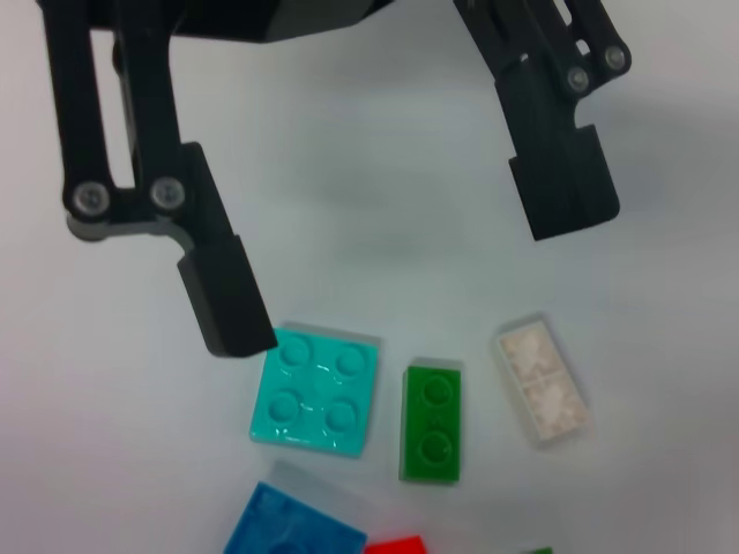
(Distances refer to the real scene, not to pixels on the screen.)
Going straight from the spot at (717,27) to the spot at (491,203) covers 12.2 cm.
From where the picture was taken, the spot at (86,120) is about 10.8 cm away.
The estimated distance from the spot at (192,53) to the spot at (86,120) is 14.6 cm.
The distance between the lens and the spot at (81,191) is 10.7 cm.
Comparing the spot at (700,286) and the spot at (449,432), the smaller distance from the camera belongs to the spot at (449,432).
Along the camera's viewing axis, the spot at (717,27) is 27.0 cm out.
